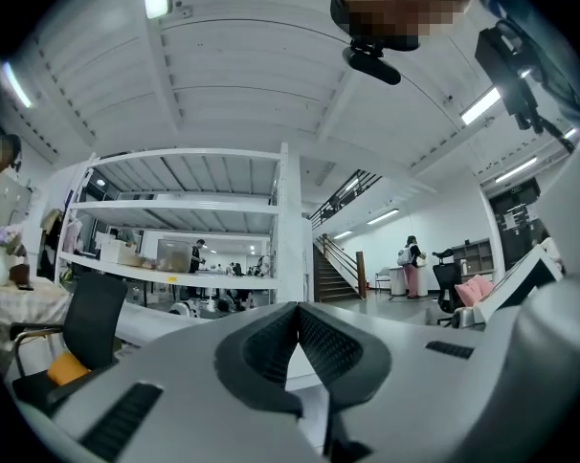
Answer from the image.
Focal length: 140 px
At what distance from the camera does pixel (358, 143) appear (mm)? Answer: 1853 millimetres
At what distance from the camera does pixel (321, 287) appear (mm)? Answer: 3573 millimetres
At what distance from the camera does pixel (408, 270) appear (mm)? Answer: 2688 millimetres
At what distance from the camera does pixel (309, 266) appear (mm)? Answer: 3312 millimetres
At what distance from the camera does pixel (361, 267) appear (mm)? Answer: 3439 millimetres
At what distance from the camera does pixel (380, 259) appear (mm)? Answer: 3894 millimetres
